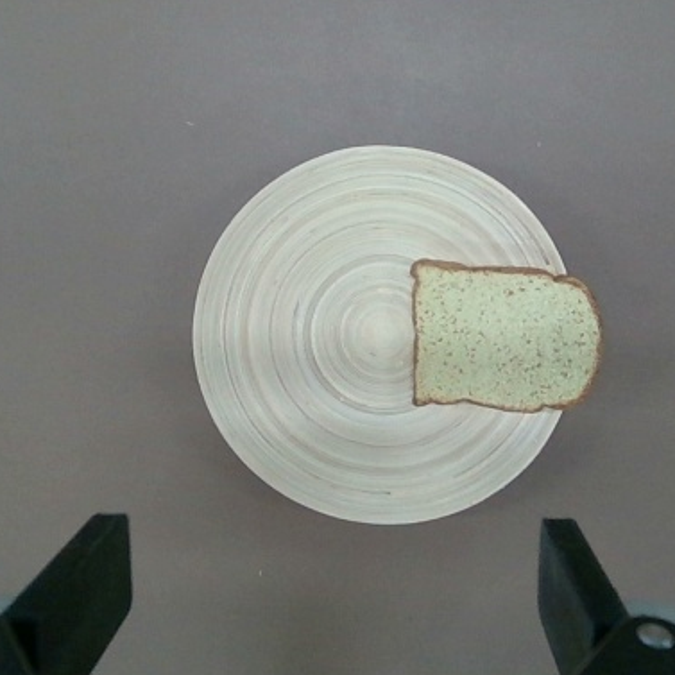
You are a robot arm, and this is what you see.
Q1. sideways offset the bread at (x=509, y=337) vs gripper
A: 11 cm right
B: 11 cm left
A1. A

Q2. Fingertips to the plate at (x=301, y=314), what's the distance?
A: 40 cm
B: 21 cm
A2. A

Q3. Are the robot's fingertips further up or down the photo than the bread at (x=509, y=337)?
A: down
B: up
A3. A

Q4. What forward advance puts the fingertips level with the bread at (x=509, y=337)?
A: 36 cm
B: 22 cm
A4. A

